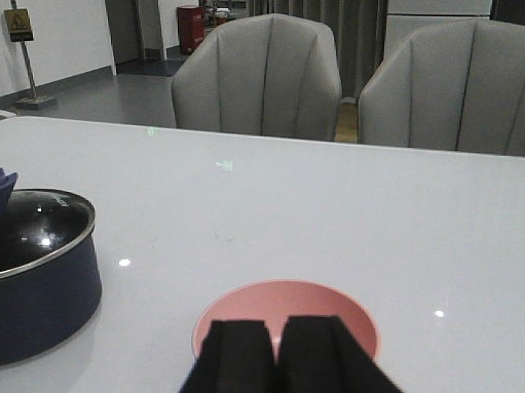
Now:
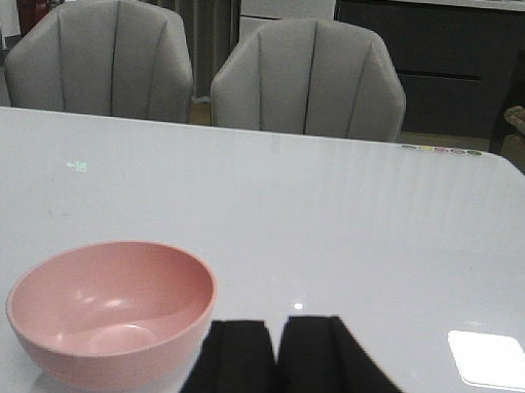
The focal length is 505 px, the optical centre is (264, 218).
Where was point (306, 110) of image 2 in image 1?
[461, 118]
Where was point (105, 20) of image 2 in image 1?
[259, 37]
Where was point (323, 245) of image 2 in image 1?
[484, 284]
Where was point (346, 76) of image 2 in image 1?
[509, 81]
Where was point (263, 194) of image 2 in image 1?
[416, 222]
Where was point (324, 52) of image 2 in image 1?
[483, 56]
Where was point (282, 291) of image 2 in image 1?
[439, 336]
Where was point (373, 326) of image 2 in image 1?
out of view
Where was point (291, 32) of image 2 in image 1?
[446, 37]
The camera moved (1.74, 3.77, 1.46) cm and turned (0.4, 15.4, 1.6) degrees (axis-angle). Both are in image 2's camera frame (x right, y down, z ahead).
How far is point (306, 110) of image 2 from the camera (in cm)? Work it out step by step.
Same point in image 1: (461, 118)
Lens distortion: small
Corrected for the turn = (461, 118) rotated by (-0.4, -15.4, -1.6) degrees = (314, 125)
Parallax in y = 125 - 110 = 15 px
Pixels from centre = 125 - 218 = -93 px
Depth = (focal length * move down - pixels from centre * move ahead) / parallax = (505 * 3.77 - (-93) * 1.46) / 15 = (1903.85 - (-135.78)) / 15 = 2039.63 / 15 = 136.0 cm
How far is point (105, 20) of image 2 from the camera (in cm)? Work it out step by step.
Same point in image 1: (259, 37)
Lens distortion: small
Corrected for the turn = (259, 37) rotated by (-0.4, -15.4, -1.6) degrees = (114, 36)
Parallax in y = 36 - 20 = 16 px
Pixels from centre = 36 - 218 = -182 px
Depth = (focal length * move down - pixels from centre * move ahead) / parallax = (505 * 3.77 - (-182) * 1.46) / 16 = (1903.85 - (-265.72)) / 16 = 2169.57 / 16 = 135.6 cm
